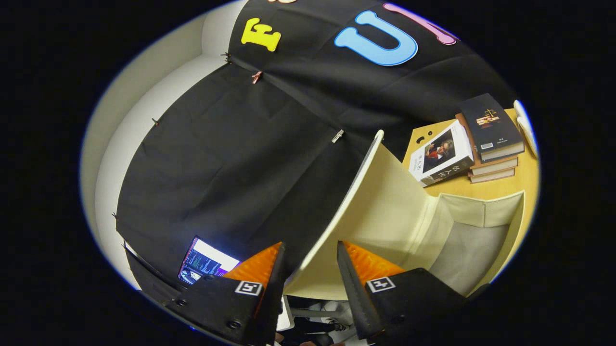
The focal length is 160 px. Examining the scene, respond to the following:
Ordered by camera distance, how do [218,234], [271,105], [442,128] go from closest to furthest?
[442,128]
[218,234]
[271,105]

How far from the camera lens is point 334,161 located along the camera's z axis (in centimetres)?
94.8

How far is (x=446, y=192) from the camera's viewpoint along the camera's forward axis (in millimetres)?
354

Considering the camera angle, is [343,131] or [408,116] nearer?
[408,116]

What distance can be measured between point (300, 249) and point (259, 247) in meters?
0.240

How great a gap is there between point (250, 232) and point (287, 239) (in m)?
0.217

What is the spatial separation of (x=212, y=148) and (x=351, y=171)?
86.7 cm

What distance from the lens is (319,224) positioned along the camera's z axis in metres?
0.896

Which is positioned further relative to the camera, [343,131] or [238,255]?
[343,131]

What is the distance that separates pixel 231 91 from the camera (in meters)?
0.806

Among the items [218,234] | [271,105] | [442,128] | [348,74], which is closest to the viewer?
[442,128]

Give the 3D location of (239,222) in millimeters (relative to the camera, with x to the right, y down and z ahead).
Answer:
(-402, 270, 766)

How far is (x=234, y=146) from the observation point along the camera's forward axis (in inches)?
31.63

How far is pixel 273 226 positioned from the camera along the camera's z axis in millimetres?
820

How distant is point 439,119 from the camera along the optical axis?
51.8 cm

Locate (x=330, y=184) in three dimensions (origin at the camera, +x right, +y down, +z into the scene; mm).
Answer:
(107, 38, 930)

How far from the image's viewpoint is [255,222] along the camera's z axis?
0.793 m

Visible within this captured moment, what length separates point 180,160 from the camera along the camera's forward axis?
700mm

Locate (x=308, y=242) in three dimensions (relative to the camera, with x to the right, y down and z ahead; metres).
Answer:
(-0.024, 0.433, 0.872)

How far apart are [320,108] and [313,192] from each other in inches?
23.51

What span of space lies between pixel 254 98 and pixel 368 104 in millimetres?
703

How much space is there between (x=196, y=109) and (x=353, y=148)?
1114 millimetres
